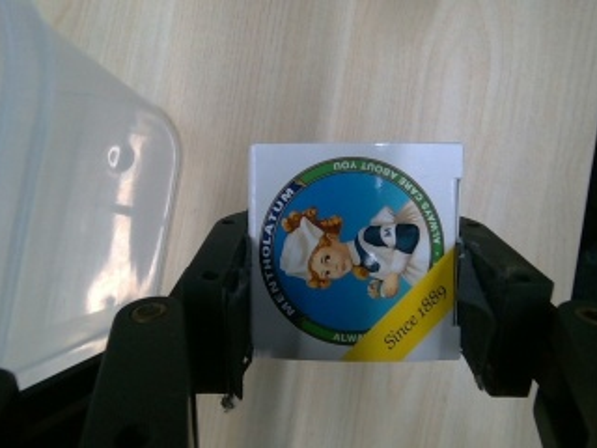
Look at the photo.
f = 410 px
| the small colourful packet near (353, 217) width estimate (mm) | 44 |
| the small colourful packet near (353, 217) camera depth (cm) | 8.8 |
